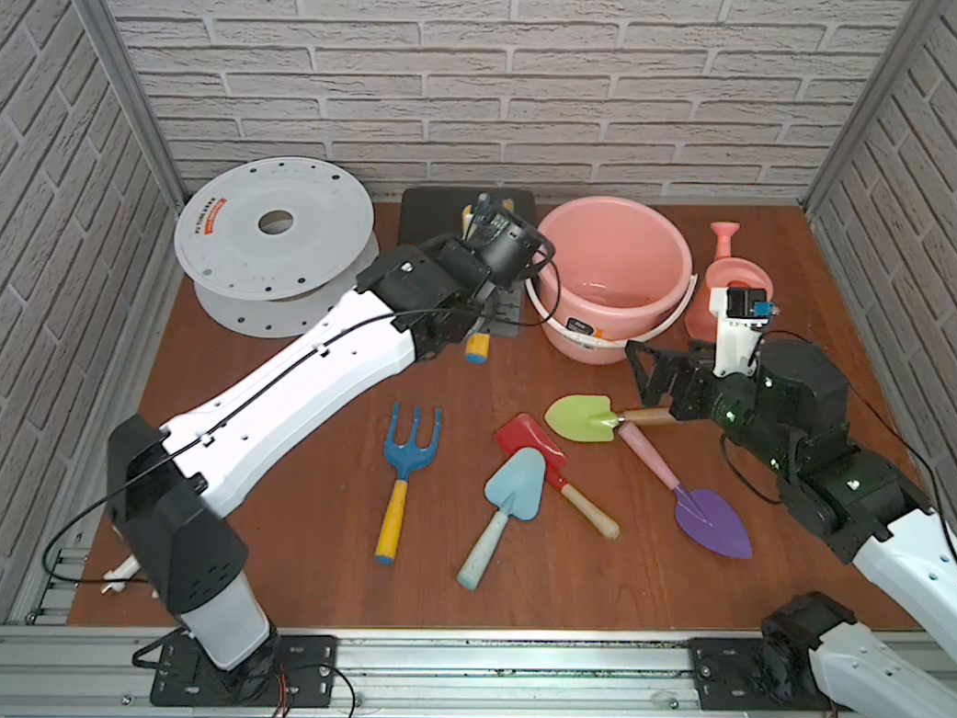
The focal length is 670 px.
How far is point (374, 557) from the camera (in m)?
0.827
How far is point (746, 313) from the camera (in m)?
0.652
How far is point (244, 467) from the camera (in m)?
0.443
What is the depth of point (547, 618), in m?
0.798
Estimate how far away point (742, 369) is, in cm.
68.9
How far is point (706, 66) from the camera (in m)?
1.056
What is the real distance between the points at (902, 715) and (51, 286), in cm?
103.4
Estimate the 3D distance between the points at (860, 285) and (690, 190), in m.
0.327
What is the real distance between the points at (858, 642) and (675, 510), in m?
0.264
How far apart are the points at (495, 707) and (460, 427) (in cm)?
33.7
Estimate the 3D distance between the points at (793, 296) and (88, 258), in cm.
110.4
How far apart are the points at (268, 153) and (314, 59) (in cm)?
21.7
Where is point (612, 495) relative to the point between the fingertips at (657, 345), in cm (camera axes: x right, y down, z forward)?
-2.6, 21.4, 11.5
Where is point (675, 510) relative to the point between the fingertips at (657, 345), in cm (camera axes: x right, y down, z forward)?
5.3, 22.9, 10.2
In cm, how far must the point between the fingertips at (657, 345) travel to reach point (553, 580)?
32.4
